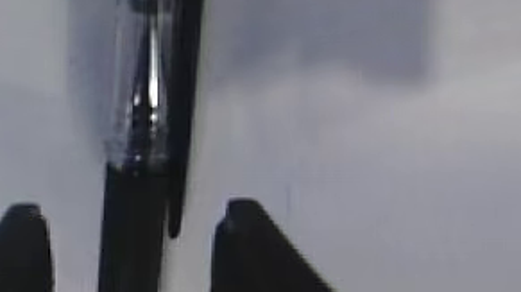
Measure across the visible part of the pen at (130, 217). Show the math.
Physical size: about 1.3 cm
Endpoints: (103, 216), (180, 221)
Size in pixels = sqrt((180 - 103)^2 + (221 - 216)^2) = 77 px
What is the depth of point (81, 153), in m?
0.144
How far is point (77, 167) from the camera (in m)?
0.145
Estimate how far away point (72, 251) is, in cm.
14.9
